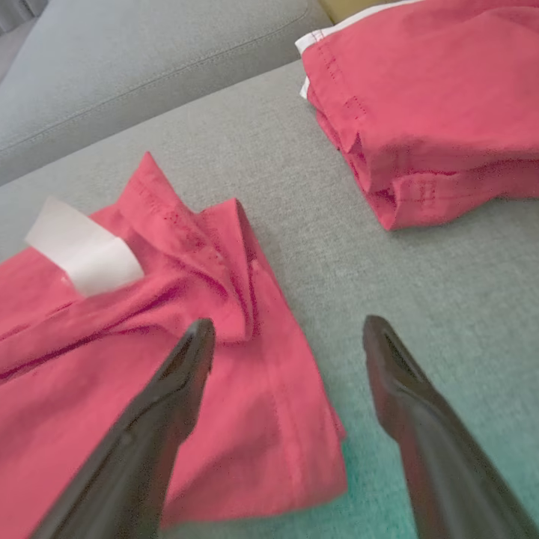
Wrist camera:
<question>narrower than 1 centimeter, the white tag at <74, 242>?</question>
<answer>nope</answer>
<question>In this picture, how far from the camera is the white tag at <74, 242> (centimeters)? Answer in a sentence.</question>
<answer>It's roughly 15.7 centimeters from the lens.</answer>
